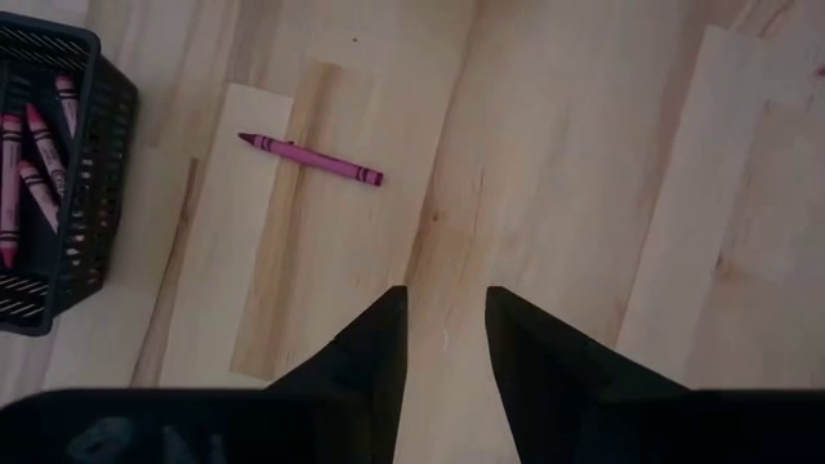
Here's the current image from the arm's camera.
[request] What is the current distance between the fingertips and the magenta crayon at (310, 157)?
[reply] About 6.8 inches straight-line.
